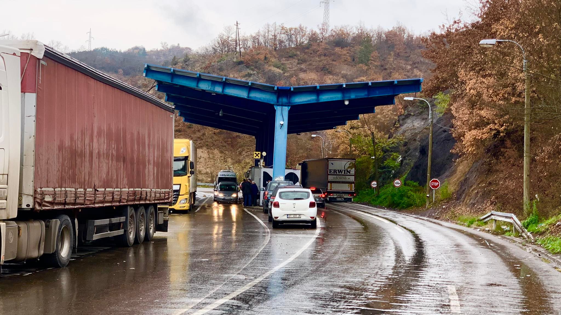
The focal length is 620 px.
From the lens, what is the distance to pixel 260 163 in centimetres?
5819

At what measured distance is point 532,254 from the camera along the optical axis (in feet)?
54.1

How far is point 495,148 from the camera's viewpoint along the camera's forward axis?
36750 mm

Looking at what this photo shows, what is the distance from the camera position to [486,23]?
1428 inches

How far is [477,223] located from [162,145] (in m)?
16.9

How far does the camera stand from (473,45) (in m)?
32.5

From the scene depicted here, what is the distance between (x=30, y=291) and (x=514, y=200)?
24.5m

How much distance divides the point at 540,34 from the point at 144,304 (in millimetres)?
18425

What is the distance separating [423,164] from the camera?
52.9 metres

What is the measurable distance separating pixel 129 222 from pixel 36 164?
593 centimetres

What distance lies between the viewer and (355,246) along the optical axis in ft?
55.4

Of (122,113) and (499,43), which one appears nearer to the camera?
(122,113)

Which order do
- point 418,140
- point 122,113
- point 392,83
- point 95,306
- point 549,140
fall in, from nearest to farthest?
point 95,306 < point 122,113 < point 549,140 < point 392,83 < point 418,140

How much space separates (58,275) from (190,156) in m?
23.5

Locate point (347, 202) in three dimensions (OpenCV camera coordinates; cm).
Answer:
(635, 428, 5866)

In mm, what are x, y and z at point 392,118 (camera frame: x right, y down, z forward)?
(13566, -4688, 75125)

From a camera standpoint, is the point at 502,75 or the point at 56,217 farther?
the point at 502,75

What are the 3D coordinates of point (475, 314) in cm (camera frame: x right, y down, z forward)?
(245, 198, 781)

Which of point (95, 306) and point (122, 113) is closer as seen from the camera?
point (95, 306)

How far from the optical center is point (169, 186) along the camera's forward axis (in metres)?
19.8

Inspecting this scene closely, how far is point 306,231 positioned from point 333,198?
1252 inches

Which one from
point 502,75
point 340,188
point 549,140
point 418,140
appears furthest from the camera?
point 418,140

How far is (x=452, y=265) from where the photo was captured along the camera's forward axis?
43.5 ft
